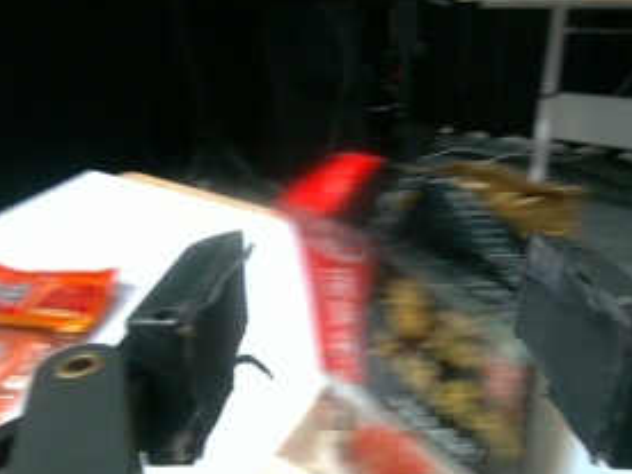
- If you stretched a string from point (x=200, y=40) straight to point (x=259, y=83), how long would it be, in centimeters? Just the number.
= 22.3
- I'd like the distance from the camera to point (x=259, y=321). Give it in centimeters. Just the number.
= 44.0
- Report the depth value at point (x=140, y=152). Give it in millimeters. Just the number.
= 1621
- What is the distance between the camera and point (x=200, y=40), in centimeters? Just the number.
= 154.7
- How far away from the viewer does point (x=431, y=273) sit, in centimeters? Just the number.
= 16.5
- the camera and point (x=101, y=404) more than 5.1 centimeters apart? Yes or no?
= Yes.
